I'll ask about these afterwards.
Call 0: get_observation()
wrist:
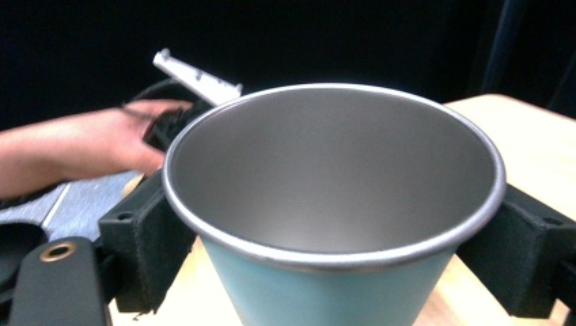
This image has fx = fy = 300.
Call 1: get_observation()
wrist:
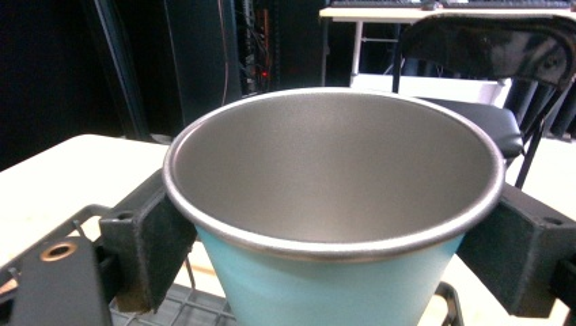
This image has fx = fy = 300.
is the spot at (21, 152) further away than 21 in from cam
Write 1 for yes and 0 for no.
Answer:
1
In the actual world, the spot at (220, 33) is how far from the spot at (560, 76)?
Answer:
47.2 in.
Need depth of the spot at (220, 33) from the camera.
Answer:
52.1 in.
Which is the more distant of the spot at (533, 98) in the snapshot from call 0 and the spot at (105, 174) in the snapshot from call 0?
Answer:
The spot at (533, 98) in the snapshot from call 0.
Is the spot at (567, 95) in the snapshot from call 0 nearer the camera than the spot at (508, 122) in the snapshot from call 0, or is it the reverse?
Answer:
The spot at (508, 122) in the snapshot from call 0.
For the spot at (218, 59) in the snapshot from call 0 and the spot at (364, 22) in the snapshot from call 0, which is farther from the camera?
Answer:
The spot at (364, 22) in the snapshot from call 0.
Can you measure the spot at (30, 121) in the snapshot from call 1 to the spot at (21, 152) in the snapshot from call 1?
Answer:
4.7 in.
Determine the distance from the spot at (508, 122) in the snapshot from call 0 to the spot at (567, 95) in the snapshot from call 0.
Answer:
37.6 in.
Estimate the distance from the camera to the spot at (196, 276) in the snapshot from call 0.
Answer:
9.6 in.
